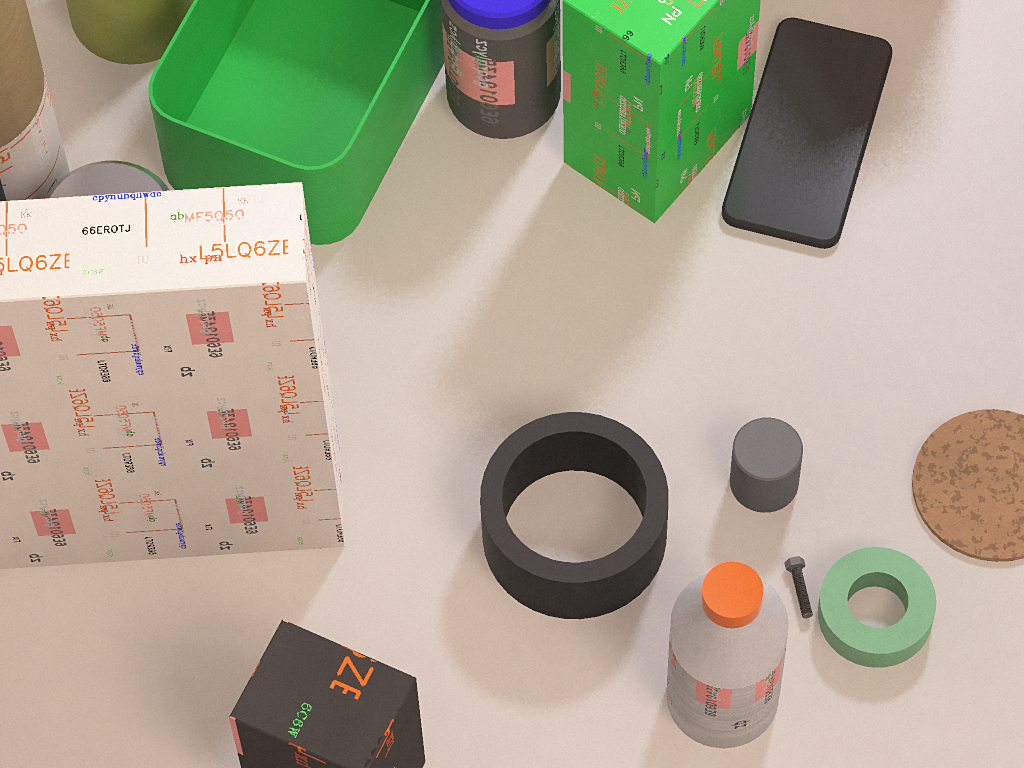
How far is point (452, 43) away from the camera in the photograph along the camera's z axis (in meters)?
1.909

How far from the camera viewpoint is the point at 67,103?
199.6 cm

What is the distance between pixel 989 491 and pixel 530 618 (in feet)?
0.842

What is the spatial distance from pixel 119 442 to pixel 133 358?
0.090 meters

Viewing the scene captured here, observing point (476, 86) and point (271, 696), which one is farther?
point (476, 86)

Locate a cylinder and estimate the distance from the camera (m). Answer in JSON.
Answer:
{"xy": [766, 464], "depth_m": 1.837}

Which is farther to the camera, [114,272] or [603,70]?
[603,70]

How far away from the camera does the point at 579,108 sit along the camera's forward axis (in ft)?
6.252

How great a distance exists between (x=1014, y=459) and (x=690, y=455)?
0.175m

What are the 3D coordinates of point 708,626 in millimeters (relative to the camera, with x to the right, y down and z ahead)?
(97, 119, 1713)

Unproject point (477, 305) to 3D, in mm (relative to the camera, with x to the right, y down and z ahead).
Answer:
(-19, -44, 1931)

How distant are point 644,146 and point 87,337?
385 mm

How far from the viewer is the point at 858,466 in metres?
1.882

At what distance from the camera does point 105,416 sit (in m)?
1.710

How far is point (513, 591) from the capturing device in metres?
1.842

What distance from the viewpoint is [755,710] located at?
5.814ft

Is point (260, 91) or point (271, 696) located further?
point (260, 91)

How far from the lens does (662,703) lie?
1.822 m
